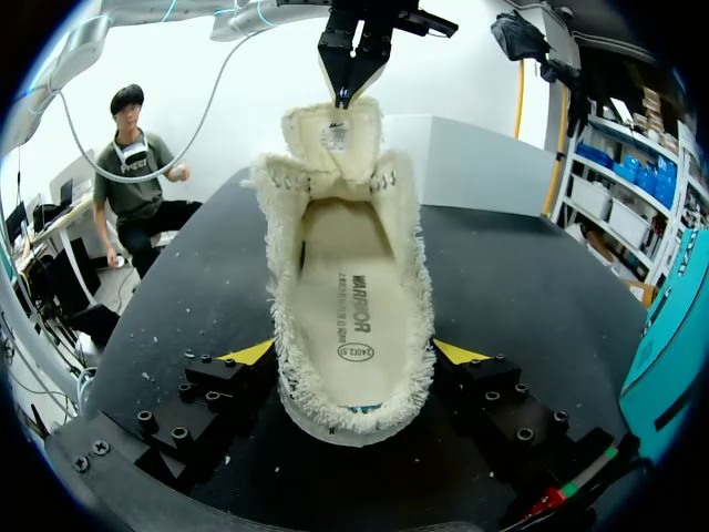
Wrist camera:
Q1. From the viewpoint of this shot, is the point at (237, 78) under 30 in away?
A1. no

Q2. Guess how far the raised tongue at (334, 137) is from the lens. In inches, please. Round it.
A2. 6

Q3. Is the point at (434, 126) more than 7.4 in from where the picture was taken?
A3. yes

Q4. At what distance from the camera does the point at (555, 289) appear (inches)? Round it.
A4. 7

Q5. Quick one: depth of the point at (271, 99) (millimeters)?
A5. 1160

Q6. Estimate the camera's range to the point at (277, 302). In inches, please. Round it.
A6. 4

